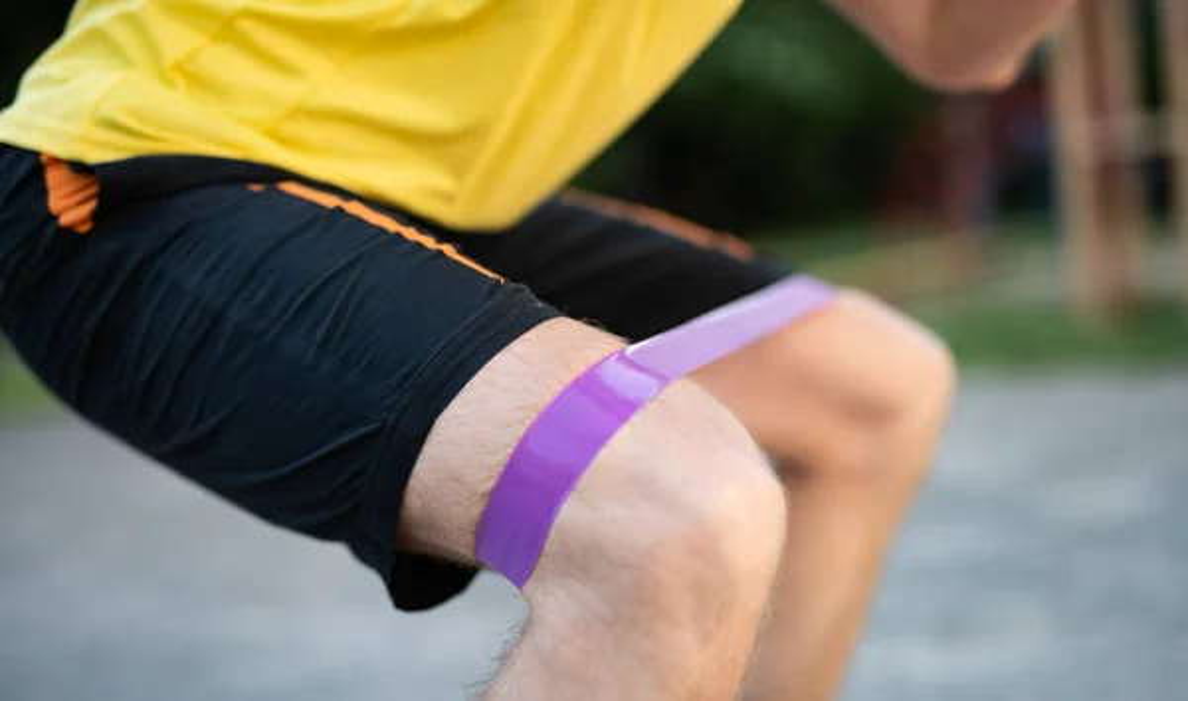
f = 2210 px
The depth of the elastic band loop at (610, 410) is 1154 mm.
